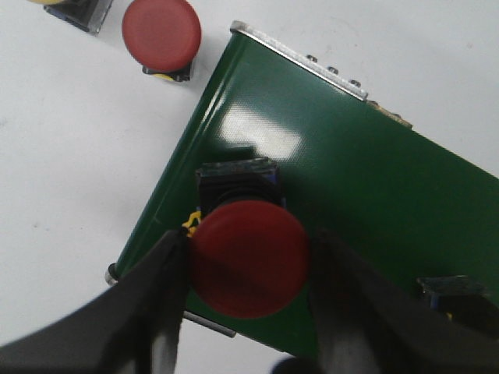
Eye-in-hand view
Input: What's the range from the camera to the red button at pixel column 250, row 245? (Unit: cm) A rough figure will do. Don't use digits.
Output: twelve centimetres
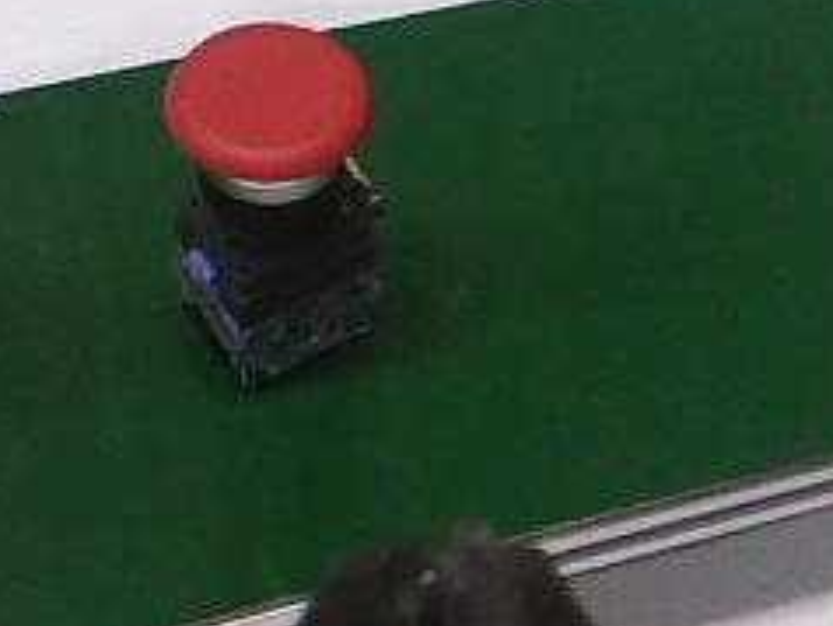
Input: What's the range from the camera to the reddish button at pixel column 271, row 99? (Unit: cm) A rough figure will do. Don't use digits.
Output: thirty-two centimetres
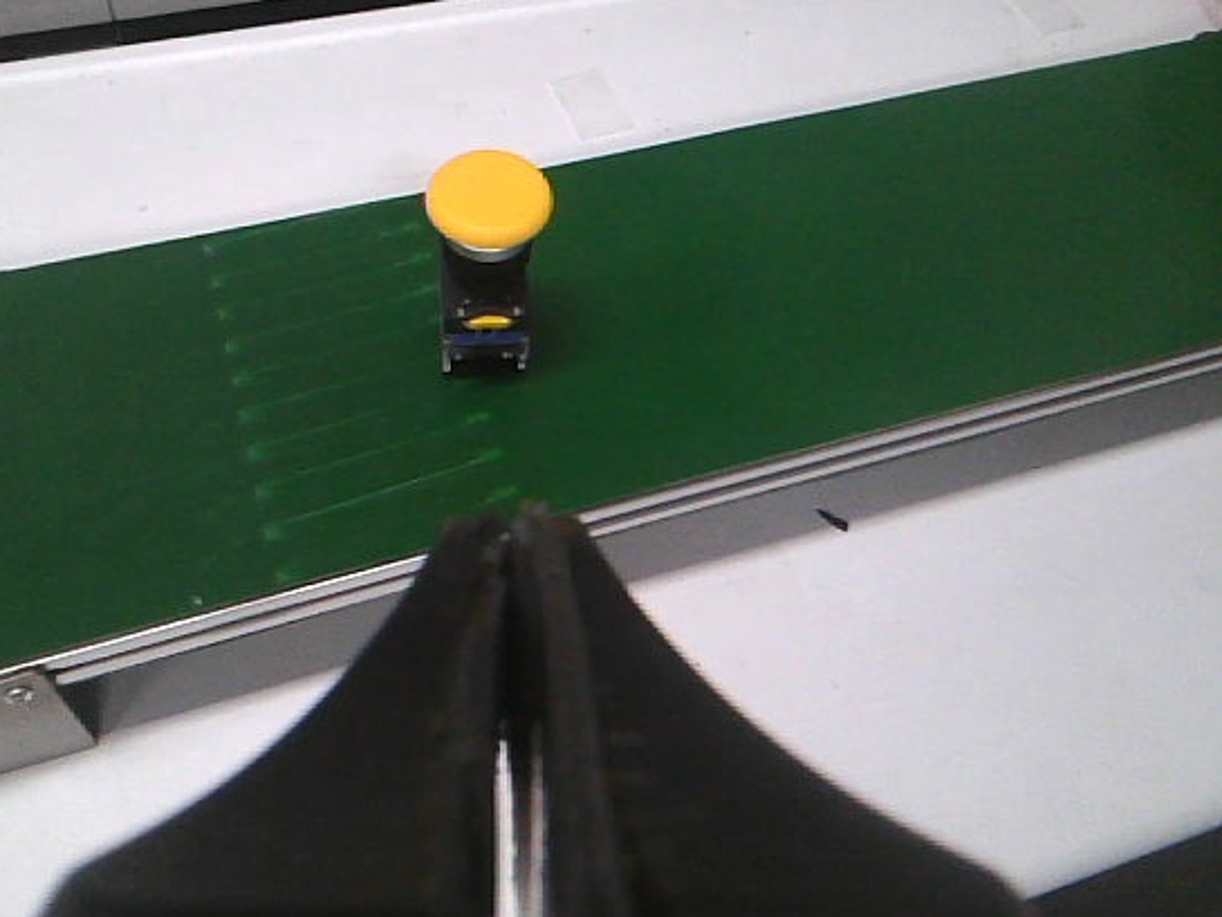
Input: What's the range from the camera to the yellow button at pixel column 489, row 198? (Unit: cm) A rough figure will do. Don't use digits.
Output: thirty-two centimetres
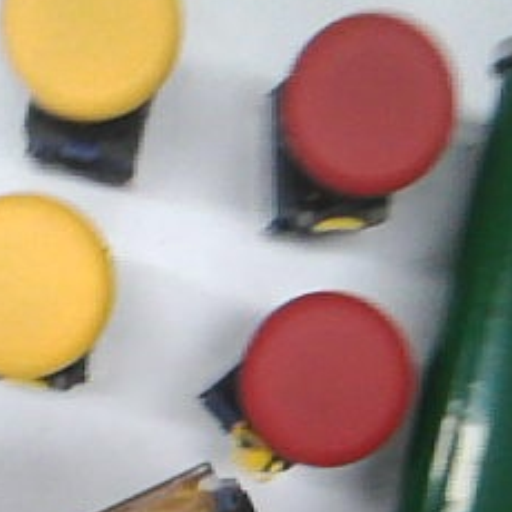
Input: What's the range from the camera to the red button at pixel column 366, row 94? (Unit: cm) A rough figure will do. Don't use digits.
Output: twenty-three centimetres
